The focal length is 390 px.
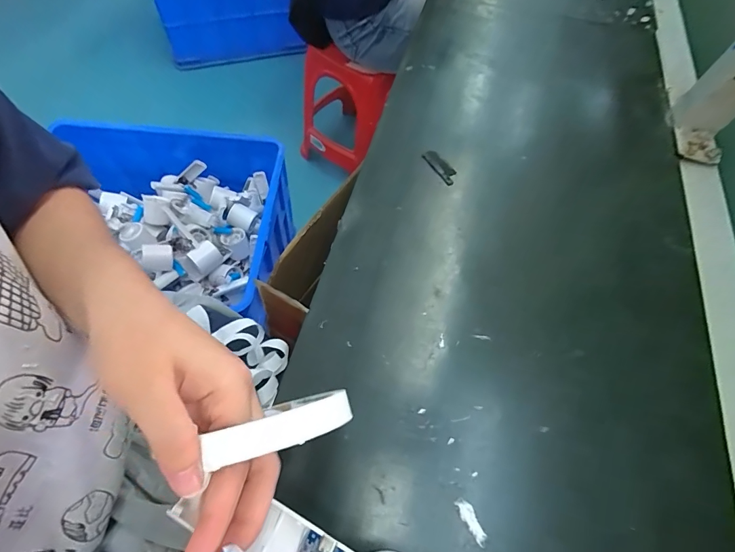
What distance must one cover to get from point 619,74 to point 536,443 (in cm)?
45.2

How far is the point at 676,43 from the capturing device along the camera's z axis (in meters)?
0.697

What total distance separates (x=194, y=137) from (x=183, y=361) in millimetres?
1005

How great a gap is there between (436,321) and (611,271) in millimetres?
162

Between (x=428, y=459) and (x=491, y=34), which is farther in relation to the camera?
(x=491, y=34)

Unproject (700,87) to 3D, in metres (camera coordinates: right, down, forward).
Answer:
(0.336, -0.190, 0.407)

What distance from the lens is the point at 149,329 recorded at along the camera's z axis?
0.606 ft

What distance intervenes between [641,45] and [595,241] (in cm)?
34.6

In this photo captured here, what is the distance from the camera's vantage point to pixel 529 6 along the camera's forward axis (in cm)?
52.7

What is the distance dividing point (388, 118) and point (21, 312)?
1.232 ft

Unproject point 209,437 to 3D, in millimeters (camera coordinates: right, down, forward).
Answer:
(-70, 72, 168)

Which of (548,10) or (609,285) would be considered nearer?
(609,285)

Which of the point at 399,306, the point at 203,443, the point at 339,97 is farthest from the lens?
the point at 339,97

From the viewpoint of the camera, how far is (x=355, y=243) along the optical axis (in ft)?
1.102

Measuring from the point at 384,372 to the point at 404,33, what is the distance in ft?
2.915

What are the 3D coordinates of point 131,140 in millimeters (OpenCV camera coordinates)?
(-619, -352, 1013)

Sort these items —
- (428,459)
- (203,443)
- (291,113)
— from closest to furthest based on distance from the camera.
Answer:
(203,443), (428,459), (291,113)

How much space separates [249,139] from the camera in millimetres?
998

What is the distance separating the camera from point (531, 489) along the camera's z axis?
0.802ft

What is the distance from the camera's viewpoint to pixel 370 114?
3.738ft

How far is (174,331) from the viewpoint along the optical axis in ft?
0.611

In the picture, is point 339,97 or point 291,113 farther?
point 291,113

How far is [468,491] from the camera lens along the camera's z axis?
0.242m
